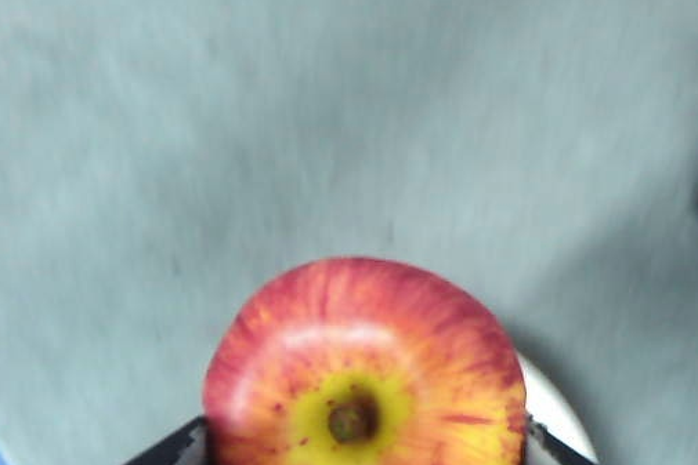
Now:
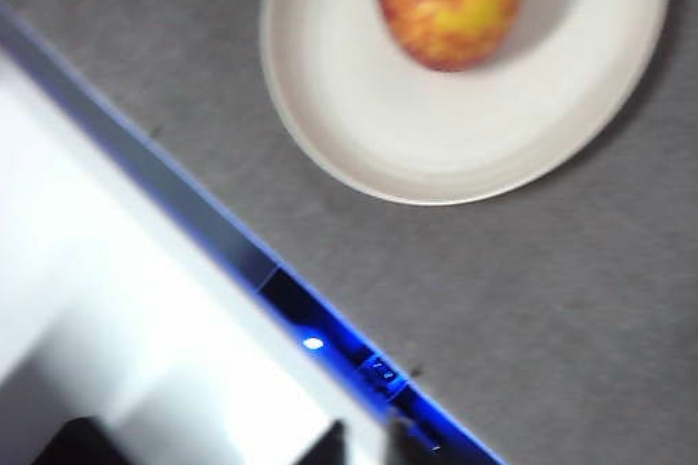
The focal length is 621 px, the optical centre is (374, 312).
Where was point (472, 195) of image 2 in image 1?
out of view
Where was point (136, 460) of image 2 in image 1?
out of view
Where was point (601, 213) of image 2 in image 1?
out of view
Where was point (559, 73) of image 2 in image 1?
out of view
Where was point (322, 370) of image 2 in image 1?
out of view
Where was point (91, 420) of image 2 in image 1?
out of view
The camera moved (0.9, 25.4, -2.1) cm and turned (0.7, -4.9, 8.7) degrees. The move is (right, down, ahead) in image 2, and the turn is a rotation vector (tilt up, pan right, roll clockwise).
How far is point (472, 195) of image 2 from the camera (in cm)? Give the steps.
Match in image 1: out of view, so can't triangulate
Estimated depth ≈ 32.3 cm
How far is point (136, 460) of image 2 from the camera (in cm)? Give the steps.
Match in image 1: out of view, so can't triangulate
Estimated depth ≈ 38.8 cm
